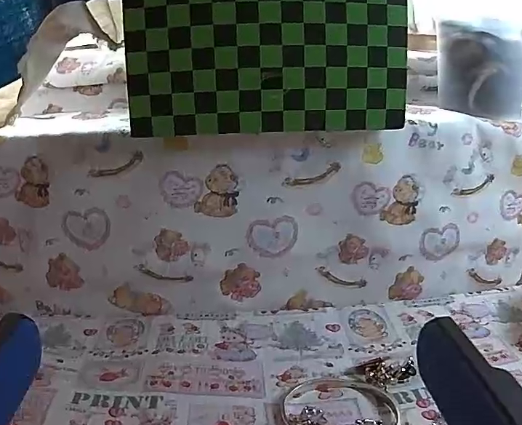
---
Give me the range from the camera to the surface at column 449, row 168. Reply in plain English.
The camera is 311 mm from the surface at column 449, row 168.
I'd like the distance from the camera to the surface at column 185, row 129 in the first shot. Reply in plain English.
Approximately 262 mm.
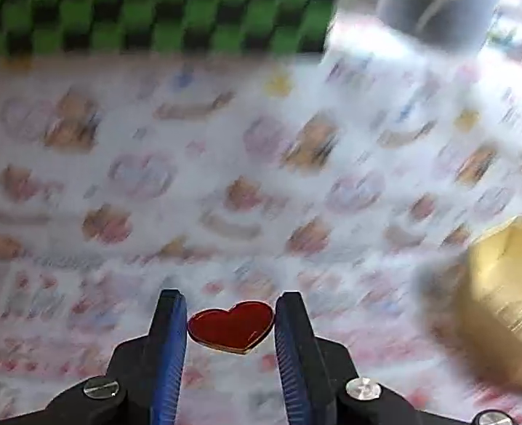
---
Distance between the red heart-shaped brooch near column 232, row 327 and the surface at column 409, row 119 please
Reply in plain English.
approx 185 mm
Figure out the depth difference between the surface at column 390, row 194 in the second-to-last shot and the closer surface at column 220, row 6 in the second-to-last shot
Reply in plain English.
77 mm.
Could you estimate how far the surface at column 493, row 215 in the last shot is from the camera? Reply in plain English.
Around 331 mm.
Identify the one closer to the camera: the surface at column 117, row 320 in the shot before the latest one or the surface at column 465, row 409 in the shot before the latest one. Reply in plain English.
The surface at column 465, row 409 in the shot before the latest one is closest.
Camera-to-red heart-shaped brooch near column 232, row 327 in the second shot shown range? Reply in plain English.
About 130 mm.
